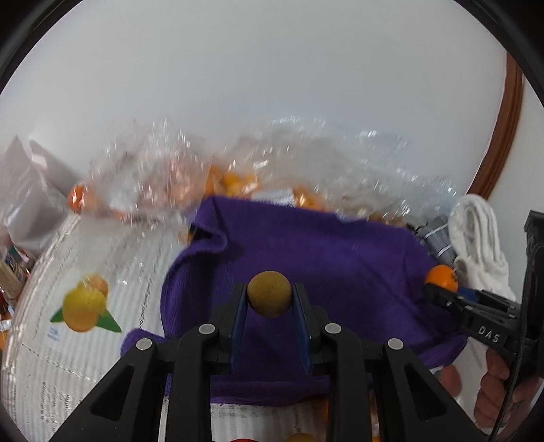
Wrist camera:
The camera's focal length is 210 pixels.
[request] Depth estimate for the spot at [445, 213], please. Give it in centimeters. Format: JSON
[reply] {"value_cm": 27.8}
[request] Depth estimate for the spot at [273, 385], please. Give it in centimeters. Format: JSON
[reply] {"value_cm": 10.4}
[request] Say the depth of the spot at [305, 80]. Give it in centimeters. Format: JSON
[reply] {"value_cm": 24.8}
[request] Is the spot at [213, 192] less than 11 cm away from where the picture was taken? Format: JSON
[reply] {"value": false}
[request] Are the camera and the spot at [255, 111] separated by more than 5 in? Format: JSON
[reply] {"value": true}
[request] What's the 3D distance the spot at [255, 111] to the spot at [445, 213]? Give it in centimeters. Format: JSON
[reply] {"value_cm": 37.2}
